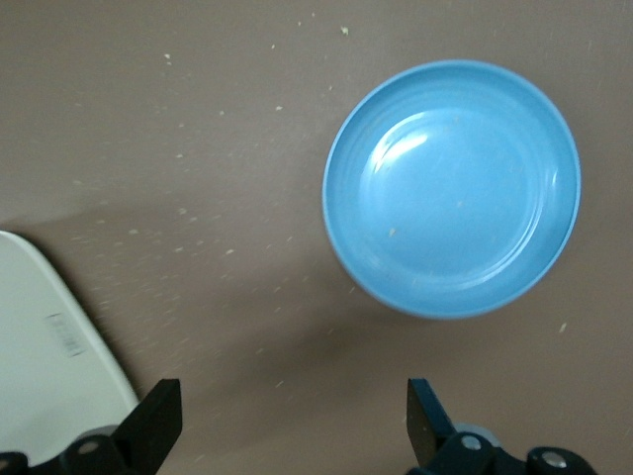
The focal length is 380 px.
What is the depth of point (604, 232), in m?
0.32
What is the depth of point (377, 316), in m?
0.34
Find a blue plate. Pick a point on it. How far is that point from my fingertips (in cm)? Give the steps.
Where the fingertips would meet: at (295, 386), depth ≈ 16.4 cm
Blue plate: at (451, 180), depth ≈ 31.1 cm
Ahead = object depth - fingertip depth = 31.1 - 16.4 = 14.7 cm
Right of the fingertips ≈ 11.8 cm
Down from the fingertips ≈ -11.2 cm
Straight-line distance = √(ahead² + right² + down²) = √(14.7² + 11.8² + (-11.2)²) = 21.9 cm
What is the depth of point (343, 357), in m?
0.34
